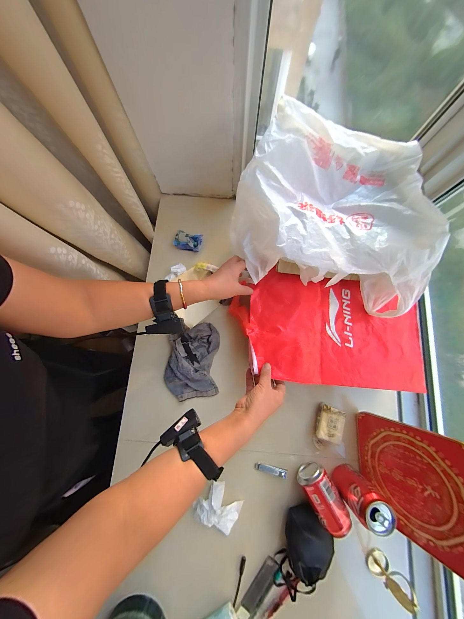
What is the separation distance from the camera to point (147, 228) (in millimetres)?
543

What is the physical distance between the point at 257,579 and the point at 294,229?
2.387 feet

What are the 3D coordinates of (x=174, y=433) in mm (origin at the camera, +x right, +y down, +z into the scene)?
(-100, 217, 346)

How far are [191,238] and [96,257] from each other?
0.237m

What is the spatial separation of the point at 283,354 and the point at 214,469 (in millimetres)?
236

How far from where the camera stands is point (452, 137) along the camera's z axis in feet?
1.345

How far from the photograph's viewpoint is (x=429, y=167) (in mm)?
463

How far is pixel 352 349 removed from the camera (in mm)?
441

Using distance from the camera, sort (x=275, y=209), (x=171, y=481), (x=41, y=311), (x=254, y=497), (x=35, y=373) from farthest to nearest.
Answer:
(x=254, y=497) → (x=275, y=209) → (x=171, y=481) → (x=41, y=311) → (x=35, y=373)

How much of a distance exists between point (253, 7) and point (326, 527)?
87.2 centimetres

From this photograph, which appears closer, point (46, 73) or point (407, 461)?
point (46, 73)

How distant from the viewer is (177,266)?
1.742ft

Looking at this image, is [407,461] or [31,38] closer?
[31,38]

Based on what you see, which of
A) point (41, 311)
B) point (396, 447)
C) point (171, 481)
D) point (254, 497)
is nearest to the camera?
point (41, 311)

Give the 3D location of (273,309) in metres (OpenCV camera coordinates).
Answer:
(0.095, 0.000, 0.448)

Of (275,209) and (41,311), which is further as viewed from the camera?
(275,209)

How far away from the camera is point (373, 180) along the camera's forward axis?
1.464 feet

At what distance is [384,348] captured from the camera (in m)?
0.441

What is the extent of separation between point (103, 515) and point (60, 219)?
412mm

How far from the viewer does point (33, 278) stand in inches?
9.23

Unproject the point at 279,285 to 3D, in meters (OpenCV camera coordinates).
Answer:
(0.111, -0.057, 0.462)

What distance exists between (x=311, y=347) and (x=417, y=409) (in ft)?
1.065

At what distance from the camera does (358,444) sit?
483mm
